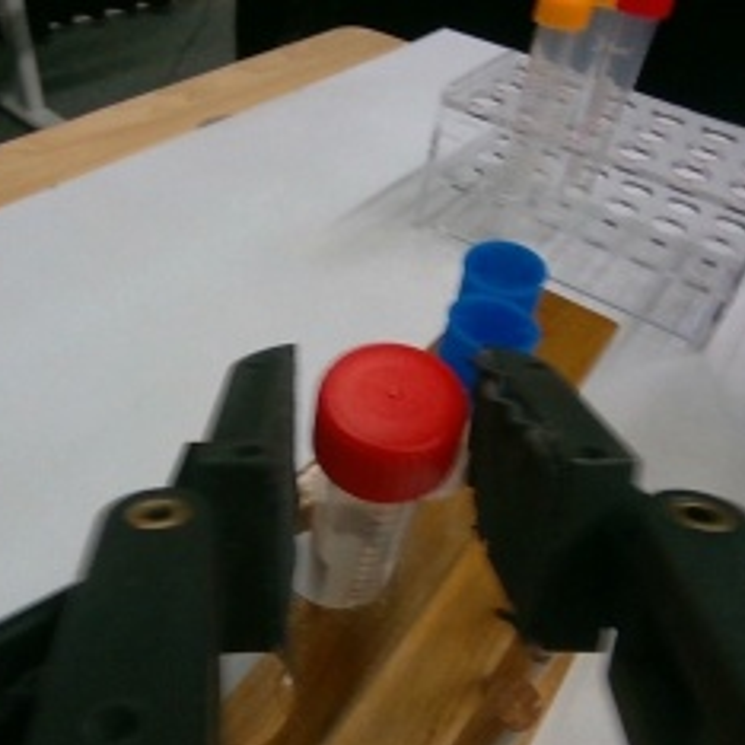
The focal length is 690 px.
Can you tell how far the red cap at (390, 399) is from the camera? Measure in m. Depth: 0.08 m.
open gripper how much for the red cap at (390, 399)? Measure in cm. Looks like 2 cm.
